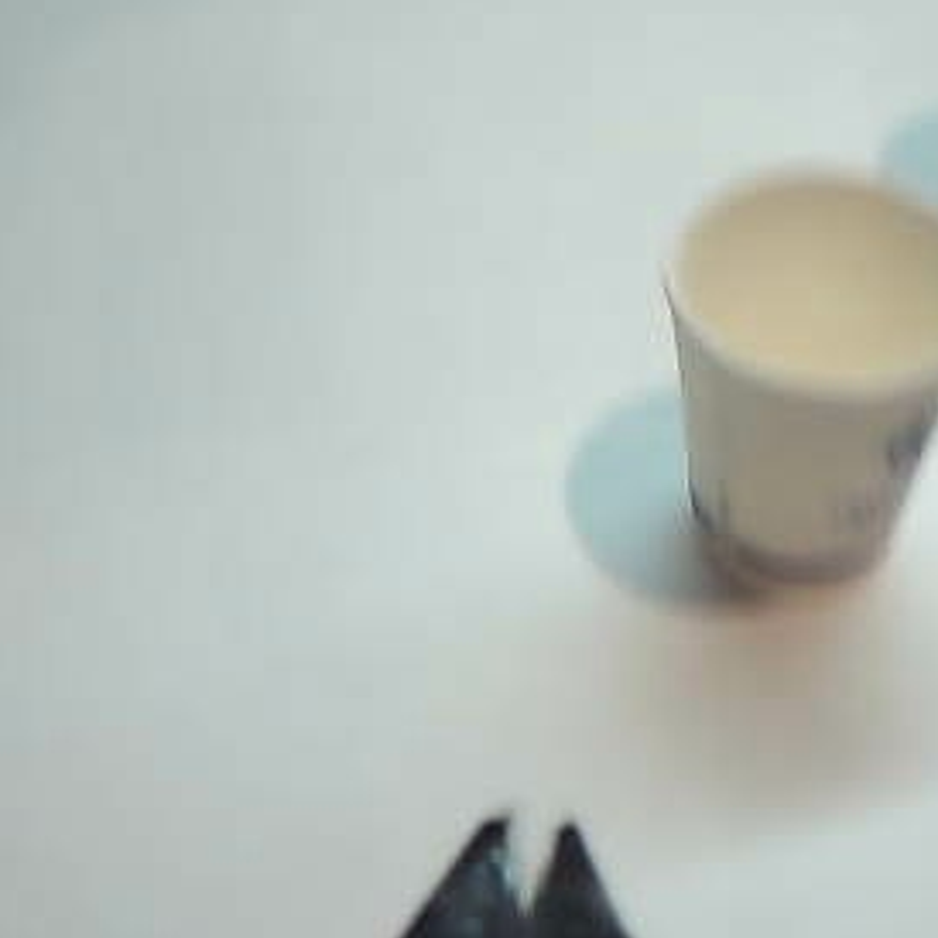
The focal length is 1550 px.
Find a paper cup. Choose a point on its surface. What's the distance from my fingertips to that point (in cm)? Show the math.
Where the fingertips would meet: at (524, 887), depth ≈ 9.5 cm
Paper cup: at (833, 296), depth ≈ 39.2 cm
Ahead = object depth − fingertip depth = 39.2 − 9.5 = 29.7 cm
Right of the fingertips ≈ 4.9 cm
Down from the fingertips ≈ -3.0 cm
Distance = √(ahead² + right² + down²) = √(29.7² + 4.9² + (-3.0)²) = 30.3 cm
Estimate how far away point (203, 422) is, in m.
0.422
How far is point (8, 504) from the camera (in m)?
0.398
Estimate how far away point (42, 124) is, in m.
0.509
